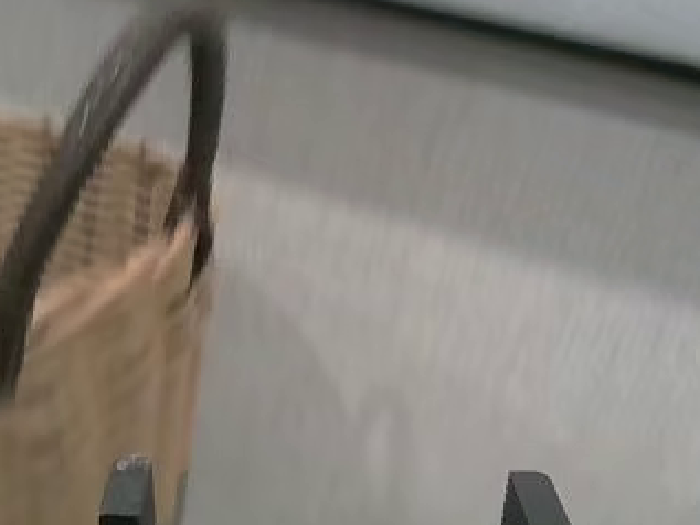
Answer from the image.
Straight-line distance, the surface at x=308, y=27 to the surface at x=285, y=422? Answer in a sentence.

The real-world distance between the surface at x=308, y=27 and the surface at x=285, y=422 is approximately 272 millimeters.

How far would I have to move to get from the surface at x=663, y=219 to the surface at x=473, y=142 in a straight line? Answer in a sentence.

The surface at x=663, y=219 and the surface at x=473, y=142 are 114 millimeters apart.

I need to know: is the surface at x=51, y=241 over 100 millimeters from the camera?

yep

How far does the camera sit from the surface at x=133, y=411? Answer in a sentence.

The surface at x=133, y=411 is at a depth of 276 millimeters.

